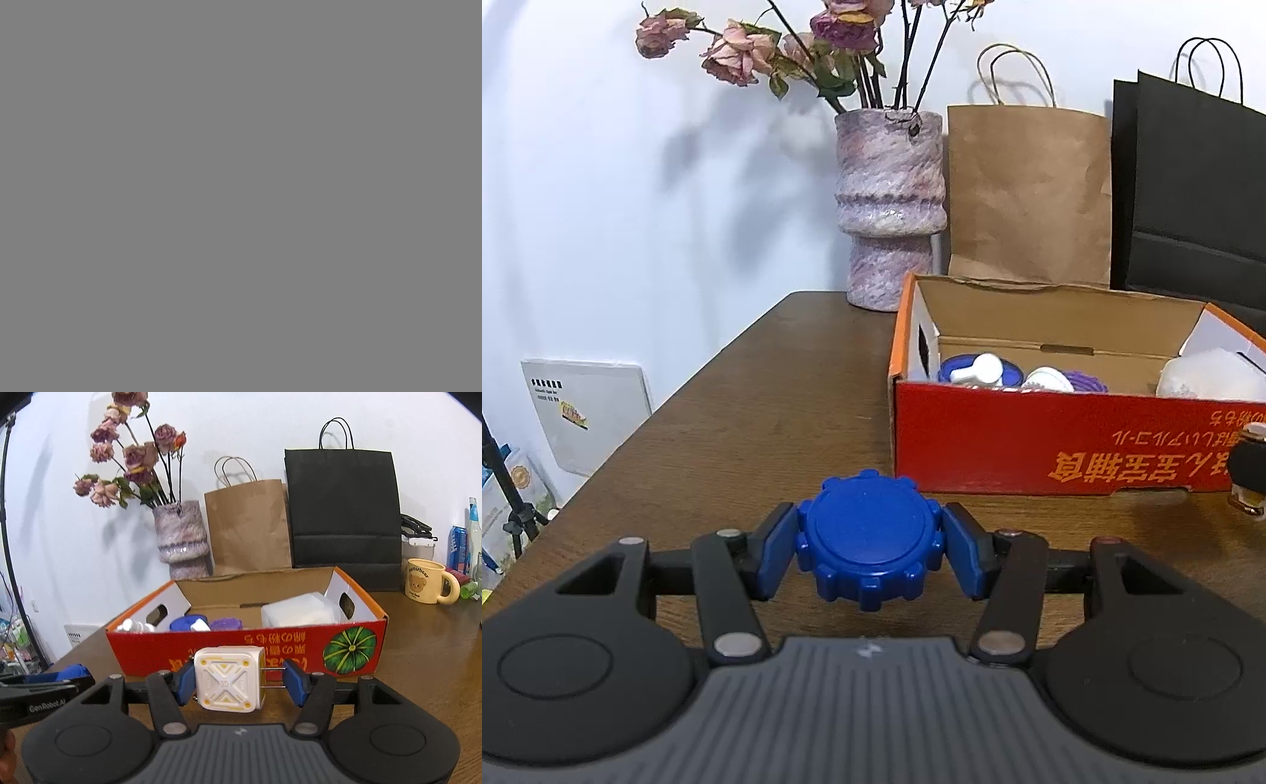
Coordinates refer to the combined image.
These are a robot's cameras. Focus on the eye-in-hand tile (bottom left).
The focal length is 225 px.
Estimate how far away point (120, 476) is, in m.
0.569
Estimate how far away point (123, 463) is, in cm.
54.8
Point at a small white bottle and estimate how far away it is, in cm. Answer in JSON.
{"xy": [132, 626], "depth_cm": 23.4}
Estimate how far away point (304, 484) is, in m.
0.403
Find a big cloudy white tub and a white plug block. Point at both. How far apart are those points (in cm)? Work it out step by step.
Big cloudy white tub: pixel (297, 610), depth ≈ 25.8 cm
White plug block: pixel (228, 683), depth ≈ 12.2 cm
Gap in the image plane ≈ 8.3 cm
Depth gap = 25.8 - 12.2 = 13.6 cm
Total distance = √(gap in the image plane² + depth gap²) = √(8.3² + 13.6²) = 15.9 cm
